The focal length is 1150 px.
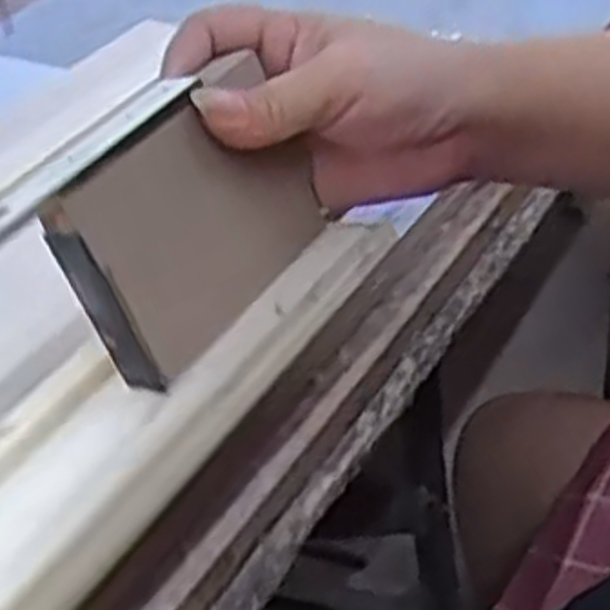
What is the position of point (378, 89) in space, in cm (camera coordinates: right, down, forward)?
(2.5, -7.2, 38.1)

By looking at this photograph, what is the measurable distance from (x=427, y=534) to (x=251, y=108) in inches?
26.97

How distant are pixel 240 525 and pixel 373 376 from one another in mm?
100

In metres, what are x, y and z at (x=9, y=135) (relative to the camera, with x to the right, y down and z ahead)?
(-0.153, -0.088, 0.599)

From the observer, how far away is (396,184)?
1.349 ft

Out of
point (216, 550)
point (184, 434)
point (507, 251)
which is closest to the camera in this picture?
point (184, 434)

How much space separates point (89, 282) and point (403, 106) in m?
0.119

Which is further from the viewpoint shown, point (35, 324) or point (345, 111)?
point (35, 324)

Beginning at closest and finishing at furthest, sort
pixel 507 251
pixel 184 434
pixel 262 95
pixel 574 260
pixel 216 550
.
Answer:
1. pixel 184 434
2. pixel 262 95
3. pixel 216 550
4. pixel 507 251
5. pixel 574 260

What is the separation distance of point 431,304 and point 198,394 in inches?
8.48

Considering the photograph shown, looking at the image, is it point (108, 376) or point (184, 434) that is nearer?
point (184, 434)

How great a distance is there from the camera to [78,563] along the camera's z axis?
0.317 meters

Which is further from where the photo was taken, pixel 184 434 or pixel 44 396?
pixel 44 396

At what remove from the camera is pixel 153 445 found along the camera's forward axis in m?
0.342

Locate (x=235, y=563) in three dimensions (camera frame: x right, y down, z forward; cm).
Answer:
(-2.6, 9.8, 44.6)

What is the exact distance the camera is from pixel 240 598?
44.6cm

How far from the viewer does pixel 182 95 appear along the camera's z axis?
0.368 metres

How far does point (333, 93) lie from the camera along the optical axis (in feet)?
1.258

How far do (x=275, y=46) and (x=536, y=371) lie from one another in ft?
2.709

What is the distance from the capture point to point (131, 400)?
0.378m

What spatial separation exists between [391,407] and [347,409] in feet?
0.102

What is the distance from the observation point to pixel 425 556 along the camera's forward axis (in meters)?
1.015

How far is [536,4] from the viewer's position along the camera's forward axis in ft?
2.582
